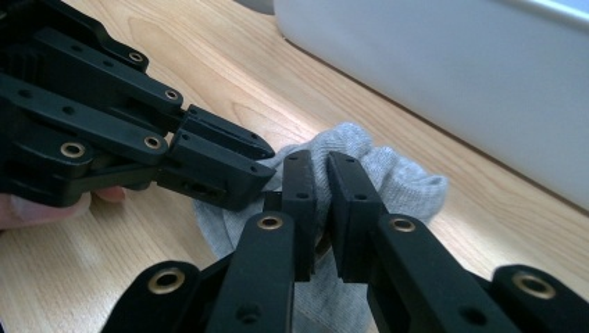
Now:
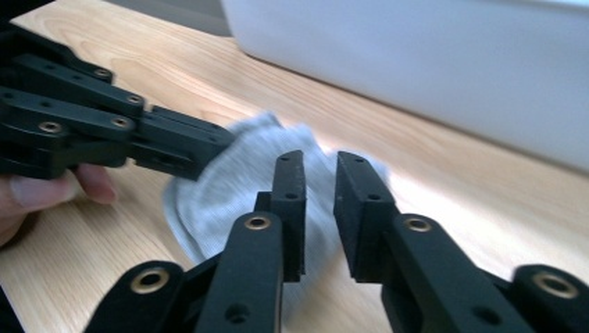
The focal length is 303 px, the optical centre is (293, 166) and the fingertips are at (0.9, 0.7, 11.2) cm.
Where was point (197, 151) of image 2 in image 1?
[235, 181]
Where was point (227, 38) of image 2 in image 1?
[265, 15]
